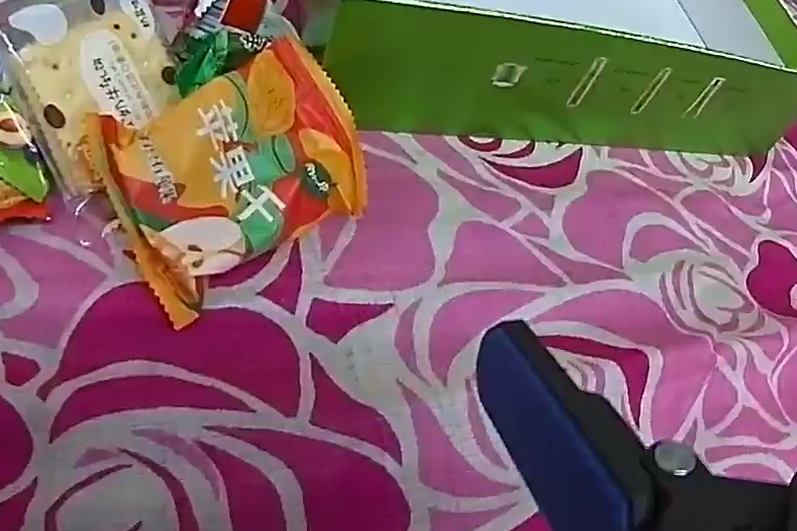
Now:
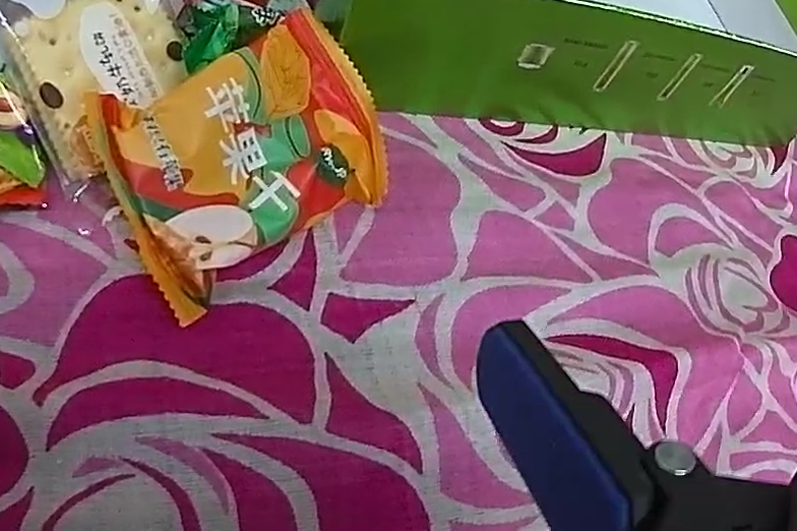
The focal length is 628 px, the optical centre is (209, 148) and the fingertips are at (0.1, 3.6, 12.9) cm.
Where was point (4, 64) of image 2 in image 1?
[10, 87]
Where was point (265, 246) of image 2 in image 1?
[254, 255]
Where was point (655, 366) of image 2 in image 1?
[627, 364]
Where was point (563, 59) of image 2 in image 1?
[536, 76]
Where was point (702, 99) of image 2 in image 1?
[676, 111]
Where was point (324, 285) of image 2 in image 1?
[309, 291]
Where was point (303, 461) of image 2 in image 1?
[289, 452]
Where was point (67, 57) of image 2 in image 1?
[69, 81]
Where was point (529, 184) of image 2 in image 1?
[505, 196]
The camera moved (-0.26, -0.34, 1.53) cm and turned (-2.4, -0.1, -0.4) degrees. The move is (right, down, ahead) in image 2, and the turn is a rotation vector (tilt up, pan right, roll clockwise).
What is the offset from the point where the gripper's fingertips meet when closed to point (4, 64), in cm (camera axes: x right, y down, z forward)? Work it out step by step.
Same point in image 1: (10, 87)
Lens distortion: small
Without the rotation = (10, 87) rotated by (2.4, 0.1, 0.4) degrees = (11, 59)
Disparity in x = 11 - 4 = 7 px, too small to triangulate
Depth: about 19.2 cm
Right of the camera: about -6.5 cm
Down from the camera: about -2.7 cm
From the fingertips = (right, down, depth) - fingertips = (-6.5, -2.7, 19.2) - (0.1, 3.6, 12.9) = (-6.6, -6.3, 6.3) cm
Between the fingers? no
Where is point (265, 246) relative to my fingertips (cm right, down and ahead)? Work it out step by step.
Same point in image 1: (254, 255)
Lens distortion: small
Without the rotation = (254, 255) rotated by (2.4, 0.1, 0.4) degrees = (254, 228)
Disparity in y = 228 - 246 = -18 px
Pixels from centre = 228 - 148 = 80 px
Depth = (focal length * move down - pixels from centre * move ahead) / disparity = (628 * (-0.34) - 80 * 1.53) / (-18) = (-213.52 - 122.4) / (-18) = -335.92 / (-18) = 18.7 cm
Right of the camera = (x - centre x) * depth / focal length = (265 - 209) * 18.7 / 628 = 1.7 cm
Down from the camera = (y - centre y) * depth / focal length = (246 - 148) * 18.7 / 628 = 2.9 cm
From the fingertips = (right, down, depth) - fingertips = (1.7, 2.9, 18.7) - (0.1, 3.6, 12.9) = (1.6, -0.7, 5.8) cm
Between the fingers? no
